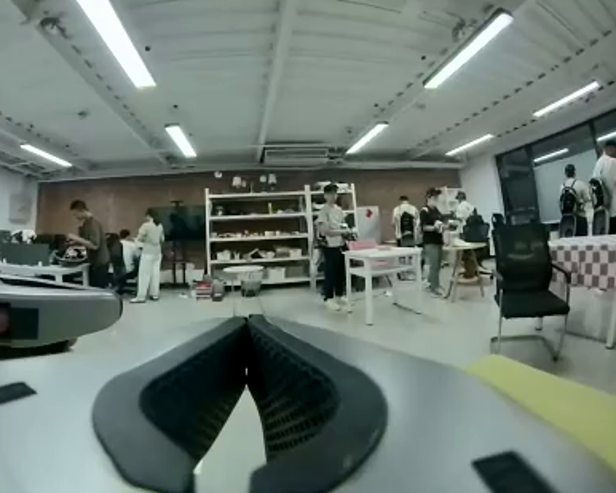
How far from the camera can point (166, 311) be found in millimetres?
2990

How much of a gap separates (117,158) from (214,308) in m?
3.67

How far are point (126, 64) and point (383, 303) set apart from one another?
13.144 feet

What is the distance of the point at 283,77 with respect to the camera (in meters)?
2.38

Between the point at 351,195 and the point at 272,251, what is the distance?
6.477ft

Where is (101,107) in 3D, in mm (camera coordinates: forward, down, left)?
(2032, -1746, 2634)

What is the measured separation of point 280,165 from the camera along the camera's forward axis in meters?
4.87

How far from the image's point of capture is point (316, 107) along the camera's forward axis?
3.22 metres

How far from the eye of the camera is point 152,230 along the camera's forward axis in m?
3.27

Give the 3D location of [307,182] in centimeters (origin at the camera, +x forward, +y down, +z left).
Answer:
(505.3, -134.7, -1.0)

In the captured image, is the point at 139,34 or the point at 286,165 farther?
the point at 286,165

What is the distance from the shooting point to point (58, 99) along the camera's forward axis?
5.144 ft

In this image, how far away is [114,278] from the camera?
10.722ft

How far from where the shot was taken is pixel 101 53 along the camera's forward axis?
125.4cm

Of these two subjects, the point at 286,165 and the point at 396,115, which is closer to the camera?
the point at 396,115

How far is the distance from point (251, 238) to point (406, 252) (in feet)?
8.89

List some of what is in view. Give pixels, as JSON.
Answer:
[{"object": "yellow table", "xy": [607, 426]}]

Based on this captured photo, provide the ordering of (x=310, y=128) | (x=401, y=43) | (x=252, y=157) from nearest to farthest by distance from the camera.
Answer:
(x=401, y=43), (x=310, y=128), (x=252, y=157)
